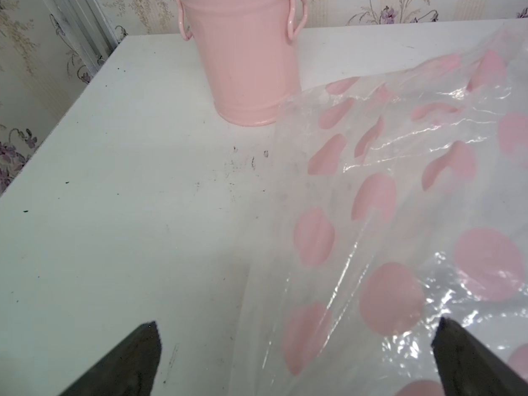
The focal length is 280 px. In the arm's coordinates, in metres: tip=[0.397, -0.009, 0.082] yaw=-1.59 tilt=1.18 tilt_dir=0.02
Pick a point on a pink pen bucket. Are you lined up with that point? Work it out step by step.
Pink pen bucket: at (249, 54)
Where the gripper would land if it went straight down: (311, 372)
Offset right in the picture ≈ -0.037 m
Offset up in the picture ≈ 0.182 m
Picture right, in the arm's axes = (cos(yaw), sin(yaw)) = (cos(-1.59), sin(-1.59)) = (-0.019, -1.000)
Picture up, in the arm's axes = (-sin(yaw), cos(yaw)) = (1.000, -0.019)
Move = offset right × picture right + offset up × picture up = -0.037 × (-0.019, -1.000) + 0.182 × (1.000, -0.019) = (0.183, 0.034) m
Goal = tip + move = (0.397, -0.009) + (0.183, 0.034) = (0.580, 0.025) m
Length of the move = √(0.183² + 0.034²) = 0.186 m
Lined up (within 0.02 m)? 0.186 ≥ 0.02, so no
